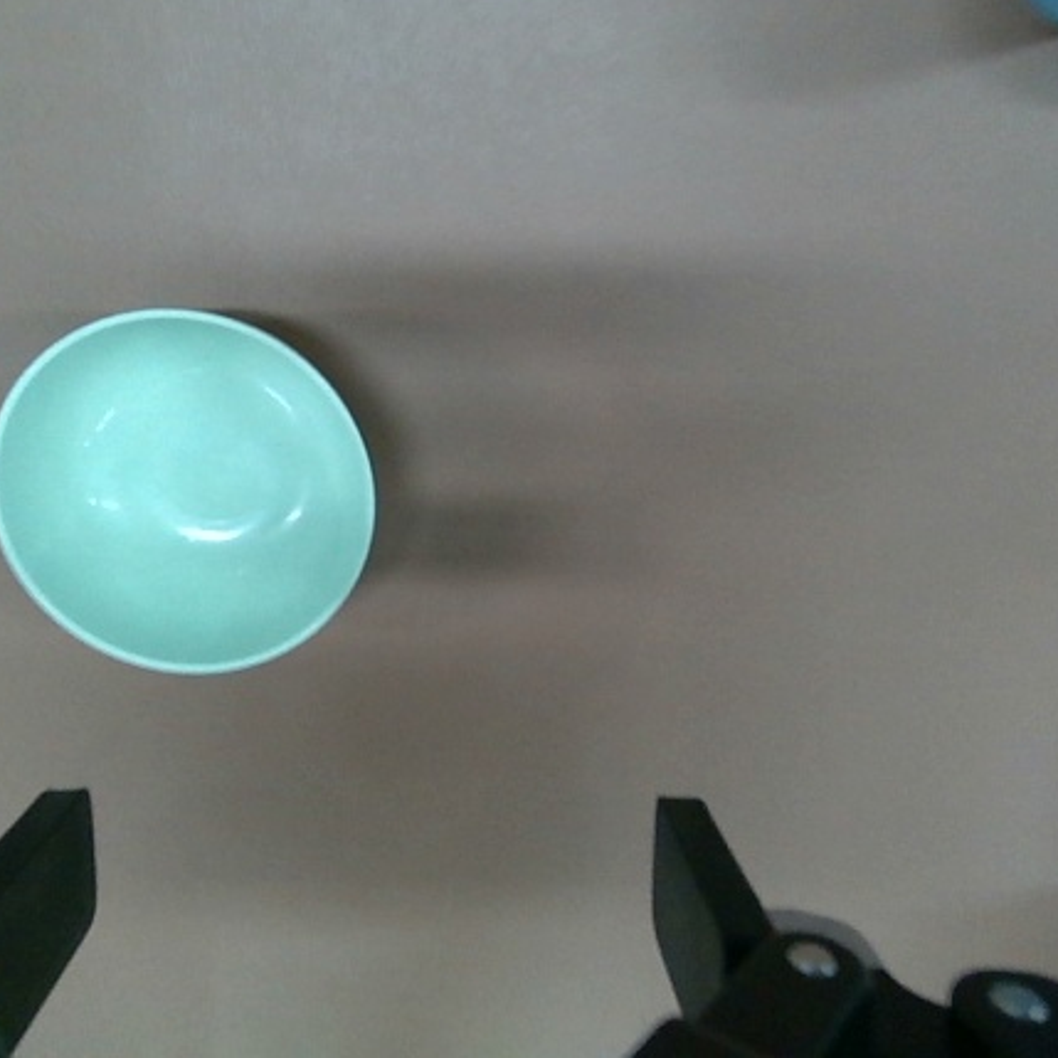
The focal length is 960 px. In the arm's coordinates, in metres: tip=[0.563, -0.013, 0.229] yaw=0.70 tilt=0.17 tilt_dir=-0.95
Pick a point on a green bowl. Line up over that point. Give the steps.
Green bowl: at (178, 479)
Where the gripper would land: (419, 455)
Gap right in the picture: about -0.096 m
Gap up in the picture: about -0.008 m
Picture right, in the arm's axes = (cos(yaw), sin(yaw)) = (cos(0.70), sin(0.70)) = (0.765, 0.644)
Picture up, in the arm's axes = (-sin(yaw), cos(yaw)) = (-0.644, 0.765)
Move = gap right * picture right + gap up * picture up = -0.096 * (0.765, 0.644) + (-0.008) * (-0.644, 0.765) = (-0.068, -0.068) m
Goal = tip + move = (0.563, -0.013) + (-0.068, -0.068) = (0.495, -0.081) m
Length of the move = sqrt((-0.068)^2 + (-0.068)^2) = 0.096 m
Lined up before moving (within 0.02 m)? 0.096 >= 0.02, so no
